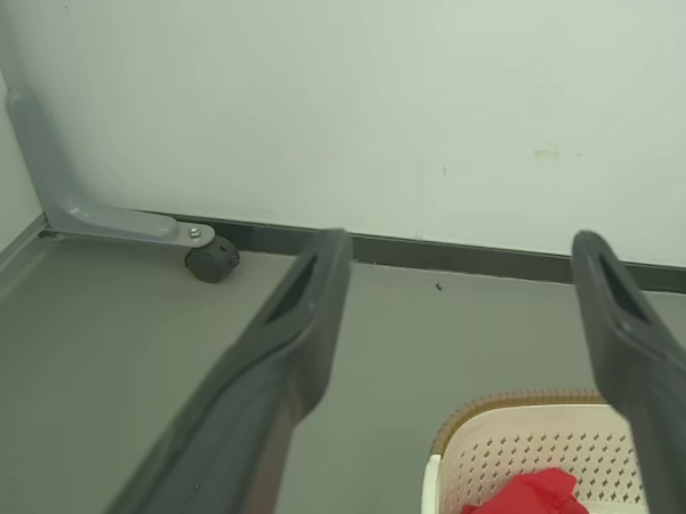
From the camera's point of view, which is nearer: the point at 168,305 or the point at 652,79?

The point at 652,79 is the nearer one.

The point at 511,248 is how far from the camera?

756 millimeters or so.

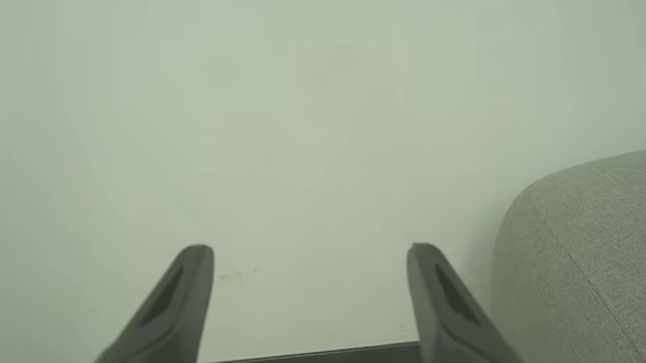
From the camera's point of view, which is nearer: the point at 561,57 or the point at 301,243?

The point at 561,57 is the nearer one.

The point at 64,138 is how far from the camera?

656 millimeters or so.

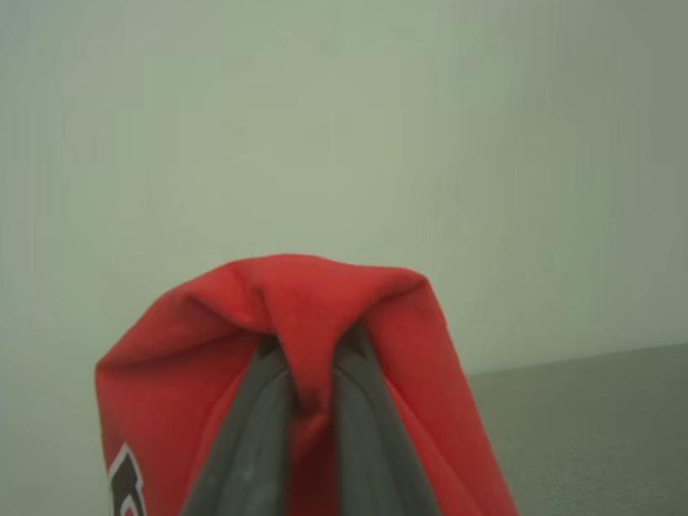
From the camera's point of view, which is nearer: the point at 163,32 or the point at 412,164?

The point at 163,32 is the nearer one.

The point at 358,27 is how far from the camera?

553 millimeters or so.

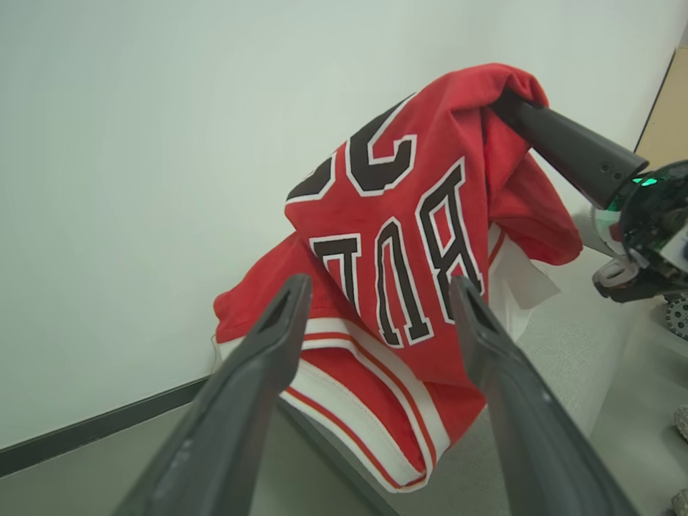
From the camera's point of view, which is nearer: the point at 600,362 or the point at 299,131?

The point at 600,362 is the nearer one.

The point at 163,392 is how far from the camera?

673 millimeters or so.

